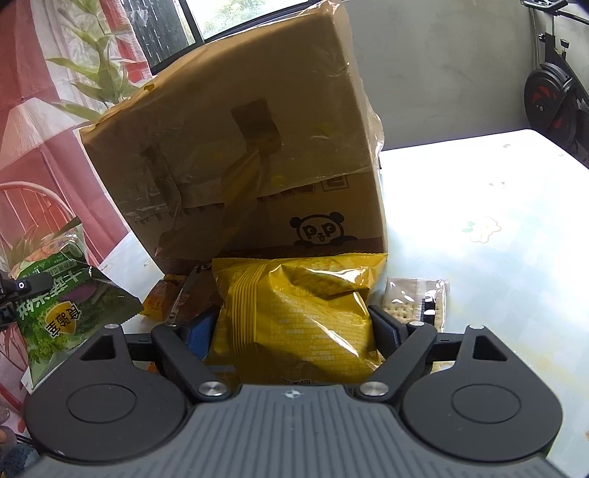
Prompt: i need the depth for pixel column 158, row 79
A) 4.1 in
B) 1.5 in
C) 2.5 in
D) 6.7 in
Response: D) 6.7 in

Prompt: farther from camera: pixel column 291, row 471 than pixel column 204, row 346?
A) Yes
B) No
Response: B) No

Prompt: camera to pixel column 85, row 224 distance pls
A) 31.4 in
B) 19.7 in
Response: B) 19.7 in

